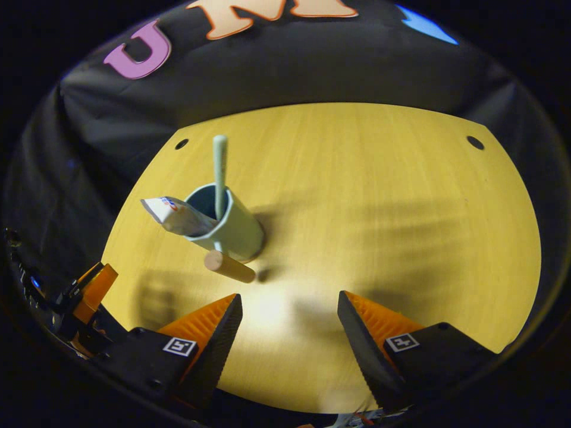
In this image, the depth of the surface at x=382, y=107 is roughly 15 inches.
The surface at x=191, y=121 lies at roughly 22 inches from the camera.
The direct distance between the desktop at pixel x=383, y=197 and the surface at x=382, y=107 works out to 14 inches.
For the cup at pixel x=232, y=226 versus the desktop at pixel x=383, y=197, the deeper object is the desktop.
The surface at x=310, y=83 sits 15 inches from the camera.
The z-distance from the camera to the surface at x=244, y=282 is 8 inches.
The camera's distance to the surface at x=363, y=352 comes out to 3 inches.
